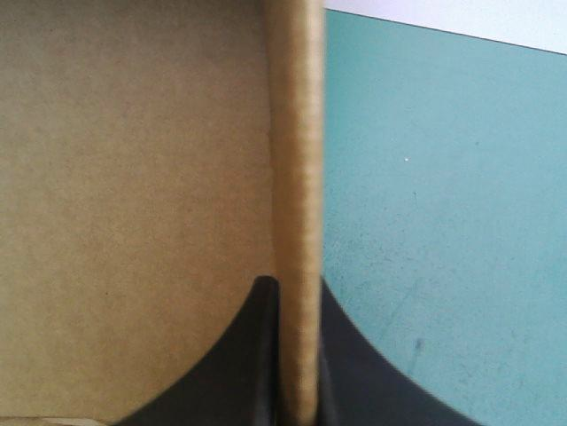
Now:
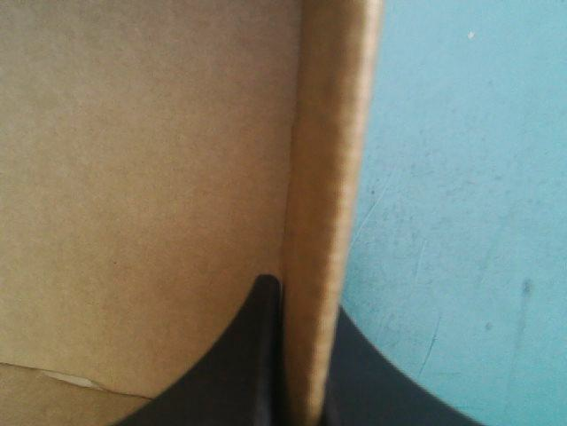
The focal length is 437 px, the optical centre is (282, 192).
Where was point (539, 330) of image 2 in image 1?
[424, 379]
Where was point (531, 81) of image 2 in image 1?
[442, 199]
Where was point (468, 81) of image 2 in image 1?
[397, 193]
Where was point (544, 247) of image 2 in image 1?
[436, 316]
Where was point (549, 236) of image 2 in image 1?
[441, 309]
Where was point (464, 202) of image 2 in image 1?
[382, 274]
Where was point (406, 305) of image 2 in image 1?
hidden
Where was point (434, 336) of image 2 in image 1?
hidden
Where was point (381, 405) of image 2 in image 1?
on the gripper
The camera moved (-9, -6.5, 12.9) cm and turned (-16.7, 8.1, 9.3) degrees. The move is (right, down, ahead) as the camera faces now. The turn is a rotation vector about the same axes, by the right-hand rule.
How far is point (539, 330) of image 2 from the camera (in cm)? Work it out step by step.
Same point in image 1: (424, 379)
Lens distortion: small
With the camera's turn undone = (424, 379) rotated by (16.7, -8.1, -9.3) degrees = (366, 220)
Shift in x = 366 - 539 = -173 px
Pixels from centre = 366 - 282 = 84 px
Depth = (focal length × move right - pixels from centre × move ahead) / shift = (437 × (-9) - 84 × 12.9) / (-173) = (-3933 - 1083.6) / (-173) = -5016.6 / (-173) = 29.0 cm
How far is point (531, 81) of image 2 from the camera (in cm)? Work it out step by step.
Same point in image 1: (442, 199)
Lens distortion: small
With the camera's turn undone = (442, 199) rotated by (16.7, -8.1, -9.3) degrees = (369, 50)
Shift in x = 369 - 531 = -162 px
Pixels from centre = 369 - 282 = 87 px
Depth = (focal length × move right - pixels from centre × move ahead) / shift = (437 × (-9) - 87 × 12.9) / (-162) = (-3933 - 1122.3) / (-162) = -5055.3 / (-162) = 31.2 cm
